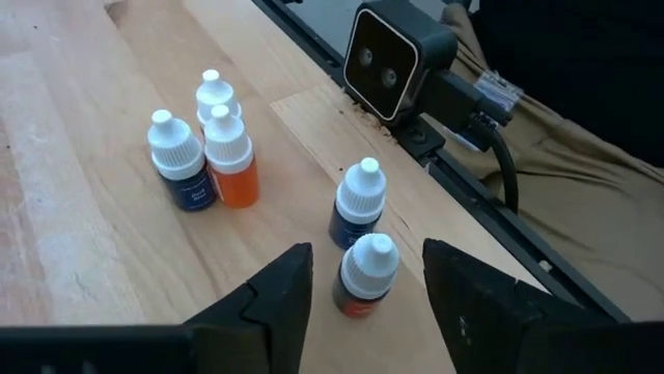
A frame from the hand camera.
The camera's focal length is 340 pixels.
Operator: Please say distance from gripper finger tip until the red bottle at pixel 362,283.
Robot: Straight-line range from the fingertips to the red bottle at pixel 362,283: 12 mm.
